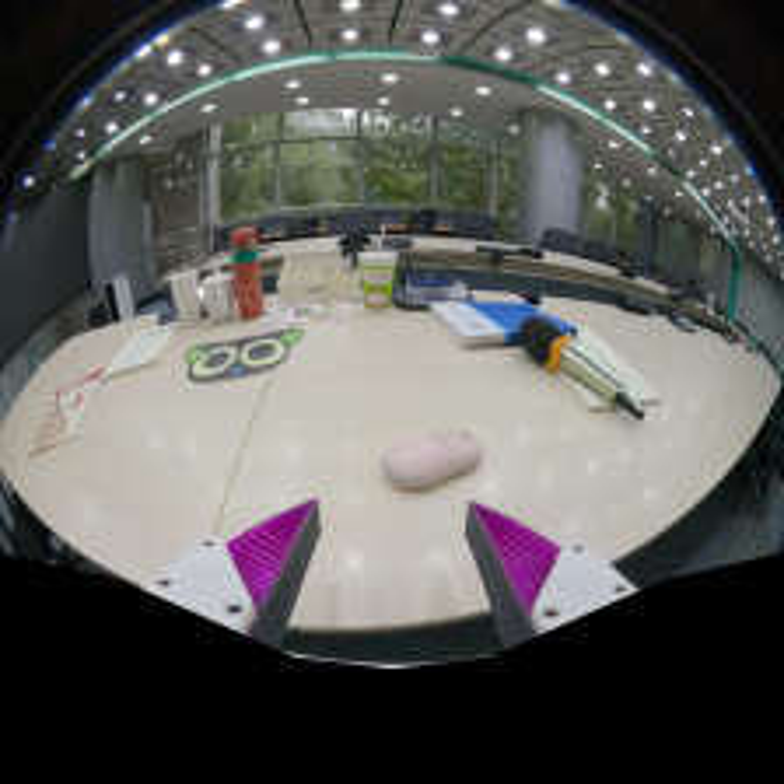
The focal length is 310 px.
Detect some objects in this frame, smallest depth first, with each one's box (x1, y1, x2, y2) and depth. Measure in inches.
- pink computer mouse: [385, 427, 483, 486], 11.0 in
- black and silver microphone: [518, 315, 644, 420], 17.6 in
- cat face mouse pad: [186, 329, 304, 382], 19.9 in
- white paper: [105, 326, 175, 378], 21.0 in
- red bottle: [231, 228, 262, 318], 22.3 in
- blue and white book: [430, 301, 578, 346], 22.6 in
- white mug: [172, 270, 200, 326], 23.0 in
- white mug: [203, 273, 234, 322], 23.8 in
- white paper: [262, 301, 350, 326], 27.6 in
- black office chair: [406, 206, 438, 234], 105.4 in
- black office chair: [455, 210, 500, 242], 112.9 in
- black office chair: [539, 228, 578, 256], 115.2 in
- black office chair: [578, 238, 616, 262], 130.6 in

